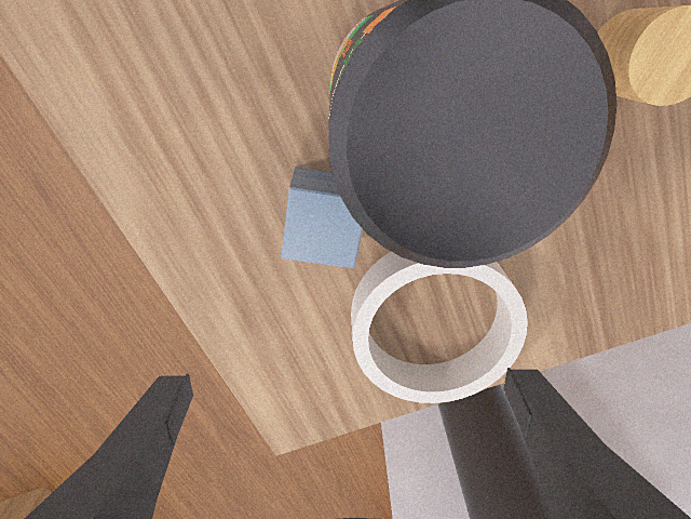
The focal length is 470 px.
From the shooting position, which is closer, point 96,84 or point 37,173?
point 96,84

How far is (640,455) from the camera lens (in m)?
0.54

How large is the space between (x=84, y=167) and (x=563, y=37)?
21.6 centimetres

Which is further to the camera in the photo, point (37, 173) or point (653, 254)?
point (37, 173)

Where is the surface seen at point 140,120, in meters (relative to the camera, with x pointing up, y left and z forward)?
(0.065, 0.096, 0.218)

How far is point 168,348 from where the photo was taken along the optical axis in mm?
1074

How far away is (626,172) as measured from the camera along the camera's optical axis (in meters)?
0.23

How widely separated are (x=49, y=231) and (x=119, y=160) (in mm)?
865

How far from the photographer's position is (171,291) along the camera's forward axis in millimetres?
258

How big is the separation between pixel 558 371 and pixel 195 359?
2.558ft

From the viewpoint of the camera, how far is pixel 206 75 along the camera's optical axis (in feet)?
0.69

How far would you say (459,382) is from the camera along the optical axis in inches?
10.48

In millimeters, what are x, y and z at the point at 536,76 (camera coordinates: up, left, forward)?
(38, -40, 98)

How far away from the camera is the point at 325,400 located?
11.66 inches

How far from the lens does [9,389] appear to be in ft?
3.66

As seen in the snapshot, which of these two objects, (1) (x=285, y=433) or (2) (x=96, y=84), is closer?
(2) (x=96, y=84)

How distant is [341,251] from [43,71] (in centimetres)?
15.5
